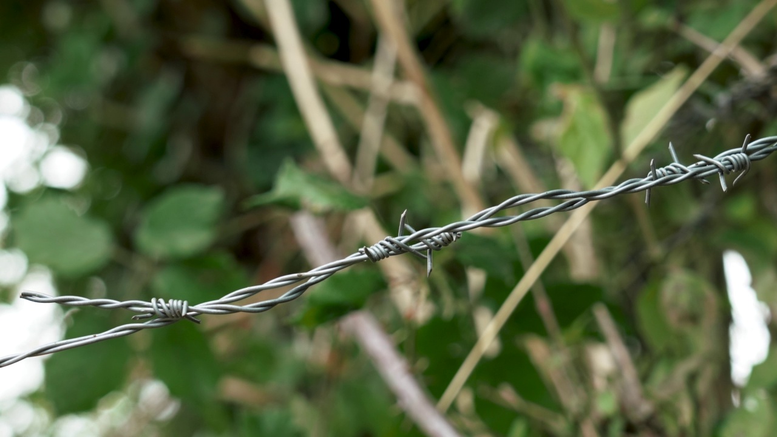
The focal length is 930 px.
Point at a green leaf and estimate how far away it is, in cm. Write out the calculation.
Position in the image: (306, 192)
Endpoints: (249, 198), (365, 199)
Size in pixels = √((365 − 249)² + (199 − 198)²) = 116 px
Physical size ≈ 4.7 cm
Distance = focal length × physical size ÷ size in pixels = 930 × 4.7 ÷ 116 = 37.7 cm
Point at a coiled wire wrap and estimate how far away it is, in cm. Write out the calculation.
Position in the image: (403, 247)
Endpoints: (359, 250), (461, 237)
Size in pixels = √((461 − 359)² + (250 − 237)²) = 103 px
Physical size ≈ 3.2 cm
Distance = focal length × physical size ÷ size in pixels = 930 × 3.2 ÷ 103 = 28.9 cm
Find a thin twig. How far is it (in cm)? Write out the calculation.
Position in the image: (374, 116)
Endpoints: (360, 192), (387, 39)
Size in pixels = √((387 − 360)² + (192 − 39)²) = 155 px
Physical size ≈ 9.5 cm
Distance = focal length × physical size ÷ size in pixels = 930 × 9.5 ÷ 155 = 57.0 cm
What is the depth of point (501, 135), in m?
0.487
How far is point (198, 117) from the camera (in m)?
0.699
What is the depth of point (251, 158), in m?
0.660
